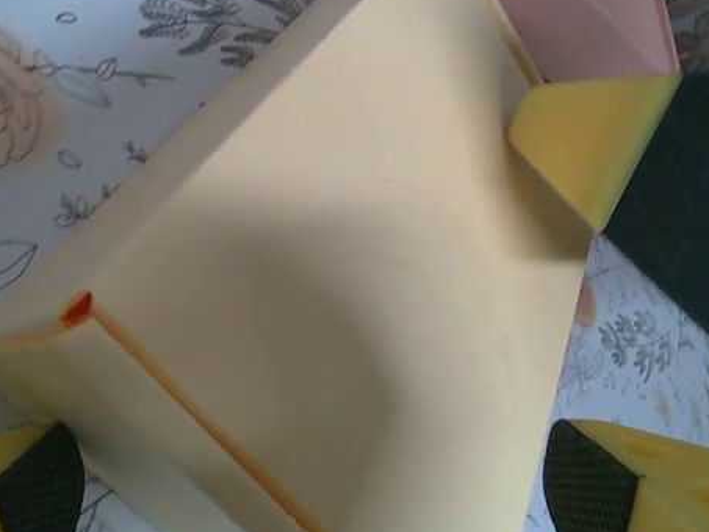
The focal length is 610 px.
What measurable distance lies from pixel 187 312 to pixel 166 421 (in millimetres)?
14

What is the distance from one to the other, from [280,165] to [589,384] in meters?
0.223

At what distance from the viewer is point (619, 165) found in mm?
131

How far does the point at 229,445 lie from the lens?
0.081m

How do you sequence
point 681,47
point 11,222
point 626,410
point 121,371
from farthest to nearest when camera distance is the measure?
point 681,47 → point 626,410 → point 11,222 → point 121,371

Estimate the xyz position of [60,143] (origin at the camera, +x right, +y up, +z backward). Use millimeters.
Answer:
(-56, 23, -111)

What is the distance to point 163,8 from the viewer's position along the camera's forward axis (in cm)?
13.4

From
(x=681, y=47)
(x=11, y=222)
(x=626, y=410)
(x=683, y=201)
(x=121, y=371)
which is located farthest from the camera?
(x=681, y=47)

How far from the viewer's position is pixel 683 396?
1.237ft

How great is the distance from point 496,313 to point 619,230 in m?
0.031

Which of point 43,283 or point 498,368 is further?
point 498,368

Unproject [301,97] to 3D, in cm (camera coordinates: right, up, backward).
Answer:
(-0.9, 2.9, -10.4)

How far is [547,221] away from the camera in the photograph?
164mm

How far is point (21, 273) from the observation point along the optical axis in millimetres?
102

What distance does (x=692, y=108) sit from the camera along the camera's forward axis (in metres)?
0.125

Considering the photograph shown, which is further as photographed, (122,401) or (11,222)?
(11,222)

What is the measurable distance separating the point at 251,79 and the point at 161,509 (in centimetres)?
8.5

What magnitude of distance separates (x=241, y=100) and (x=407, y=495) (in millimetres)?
75

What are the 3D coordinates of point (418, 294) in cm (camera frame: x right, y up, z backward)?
(1.2, -0.5, -12.0)

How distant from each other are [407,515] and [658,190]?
0.082 m

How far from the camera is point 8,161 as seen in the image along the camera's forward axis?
103mm

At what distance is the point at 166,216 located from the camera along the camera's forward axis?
8.1 cm

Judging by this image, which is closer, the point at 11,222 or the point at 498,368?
the point at 11,222
